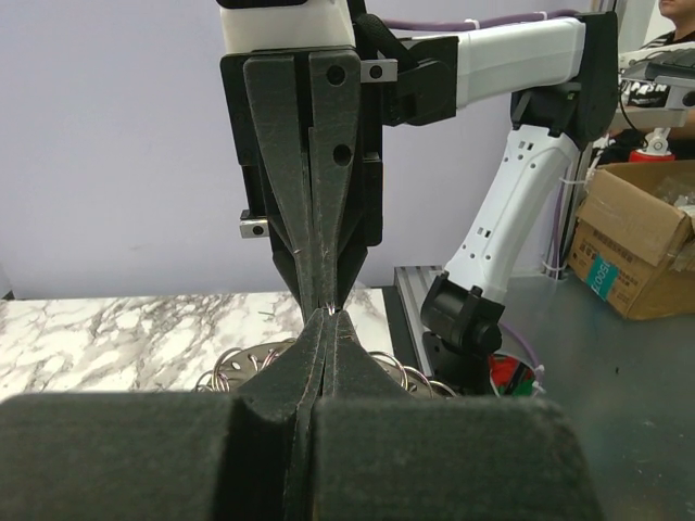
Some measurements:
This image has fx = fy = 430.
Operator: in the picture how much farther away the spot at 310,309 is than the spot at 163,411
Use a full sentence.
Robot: In this image, the spot at 310,309 is behind the spot at 163,411 by roughly 142 millimetres.
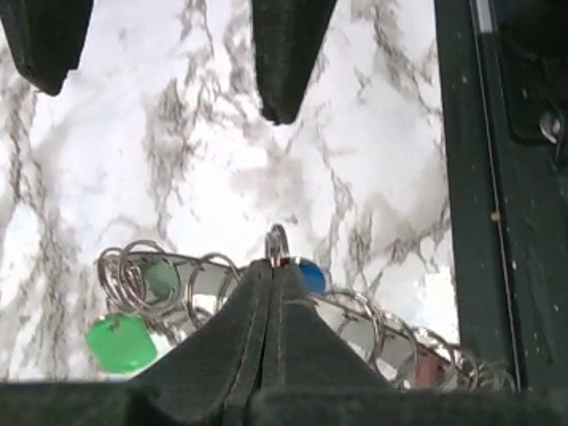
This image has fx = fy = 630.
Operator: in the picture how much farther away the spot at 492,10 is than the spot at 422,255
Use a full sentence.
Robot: In this image, the spot at 492,10 is behind the spot at 422,255 by roughly 93 millimetres.
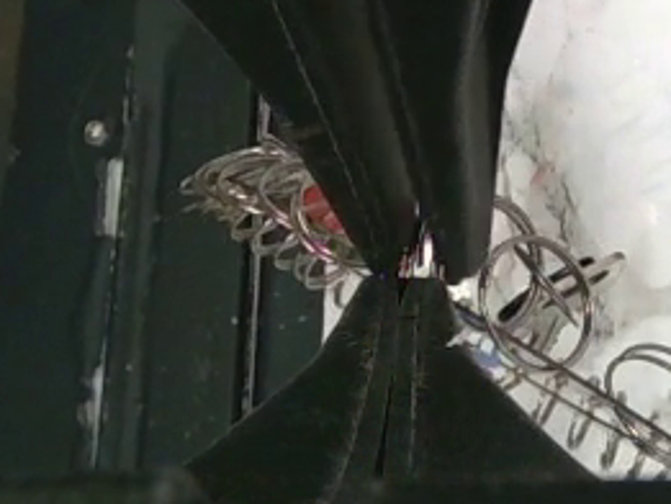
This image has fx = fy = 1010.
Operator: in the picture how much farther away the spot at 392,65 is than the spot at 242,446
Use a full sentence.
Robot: In this image, the spot at 392,65 is behind the spot at 242,446 by roughly 26 millimetres.
